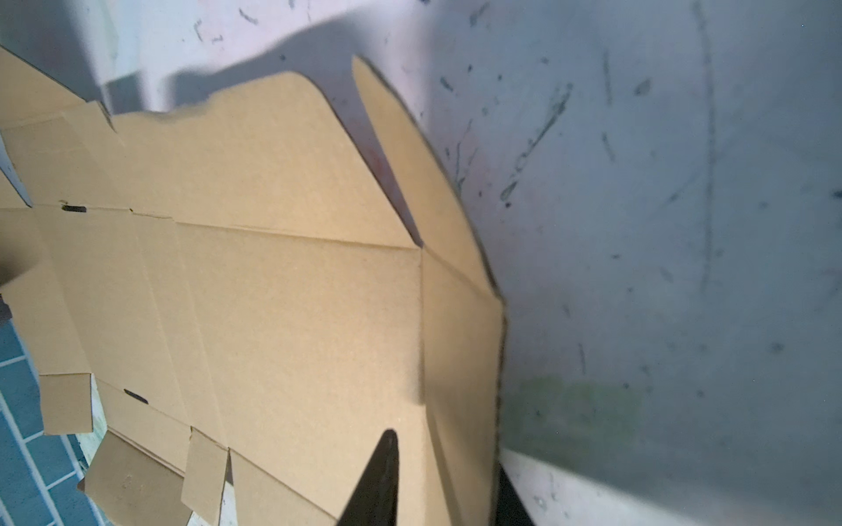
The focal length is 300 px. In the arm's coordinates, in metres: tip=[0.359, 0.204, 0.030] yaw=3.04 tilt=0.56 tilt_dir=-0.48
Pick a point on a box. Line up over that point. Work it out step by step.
Box: at (220, 275)
Where the gripper would land: (442, 419)
Gap right in the image ≈ -0.112 m
Gap up in the image ≈ 0.037 m
Image right, in the arm's axes = (cos(yaw), sin(yaw)) = (cos(3.04), sin(3.04)) = (-0.995, 0.101)
Image up, in the arm's axes = (-sin(yaw), cos(yaw)) = (-0.101, -0.995)
Move = gap right × image right + gap up × image up = -0.112 × (-0.995, 0.101) + 0.037 × (-0.101, -0.995) = (0.108, -0.048) m
Goal = tip + move = (0.359, 0.204) + (0.108, -0.048) = (0.467, 0.156) m
Length of the move = √(0.108² + (-0.048)²) = 0.118 m
Lined up before moving (within 0.02 m)? 0.118 ≥ 0.02, so no
